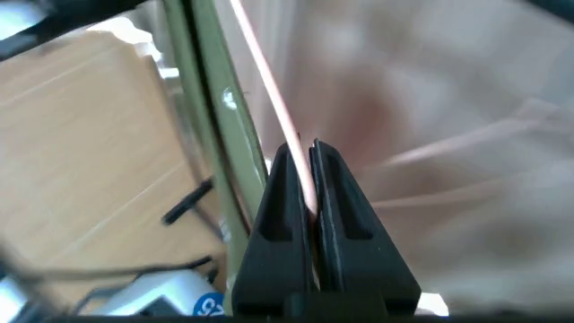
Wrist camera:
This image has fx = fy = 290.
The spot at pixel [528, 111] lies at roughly 381mm from the camera.
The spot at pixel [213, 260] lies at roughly 1067mm from the camera.
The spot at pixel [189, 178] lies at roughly 1188mm from the camera.
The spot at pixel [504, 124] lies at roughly 414mm from the camera.
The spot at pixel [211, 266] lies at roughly 1049mm from the camera.
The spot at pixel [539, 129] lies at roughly 390mm from the camera.
